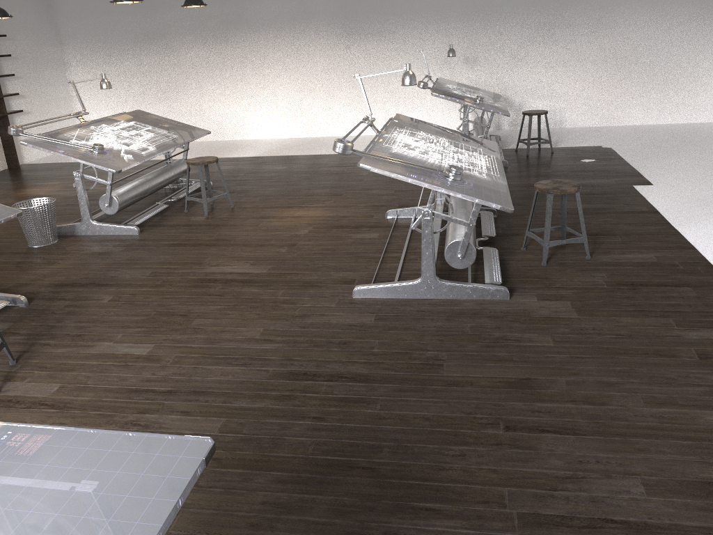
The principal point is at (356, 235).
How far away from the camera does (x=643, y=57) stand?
8.99 meters

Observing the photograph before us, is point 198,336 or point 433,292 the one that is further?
point 433,292

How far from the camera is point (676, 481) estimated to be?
225 centimetres

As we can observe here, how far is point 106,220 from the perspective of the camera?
611 centimetres

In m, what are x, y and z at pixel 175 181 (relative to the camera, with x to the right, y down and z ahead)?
(-2.14, -0.63, 7.26)

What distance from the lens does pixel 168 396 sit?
3.00 m

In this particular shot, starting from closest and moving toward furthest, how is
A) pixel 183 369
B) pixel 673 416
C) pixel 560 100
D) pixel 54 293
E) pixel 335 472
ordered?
pixel 335 472, pixel 673 416, pixel 183 369, pixel 54 293, pixel 560 100

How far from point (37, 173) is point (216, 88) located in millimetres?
3073

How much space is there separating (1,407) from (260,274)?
1.87 metres

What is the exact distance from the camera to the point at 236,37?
9899 millimetres

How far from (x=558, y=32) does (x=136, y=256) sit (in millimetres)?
7009

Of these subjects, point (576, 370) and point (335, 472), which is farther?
point (576, 370)

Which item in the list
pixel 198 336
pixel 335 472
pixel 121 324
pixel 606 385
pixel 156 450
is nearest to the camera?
pixel 156 450

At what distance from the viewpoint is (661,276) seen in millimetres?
3961

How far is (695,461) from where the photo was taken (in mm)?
2334

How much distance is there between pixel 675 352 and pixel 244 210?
4.18m

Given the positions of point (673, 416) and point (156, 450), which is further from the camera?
point (673, 416)

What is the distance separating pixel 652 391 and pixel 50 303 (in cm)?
370

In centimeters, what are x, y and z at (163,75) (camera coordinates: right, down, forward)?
(-322, -267, 1031)

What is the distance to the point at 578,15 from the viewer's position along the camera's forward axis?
353 inches

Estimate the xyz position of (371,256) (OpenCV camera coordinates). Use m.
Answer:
(0.11, 0.16, 4.67)

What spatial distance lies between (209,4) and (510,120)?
5.10 metres

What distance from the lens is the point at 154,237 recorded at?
18.0 ft
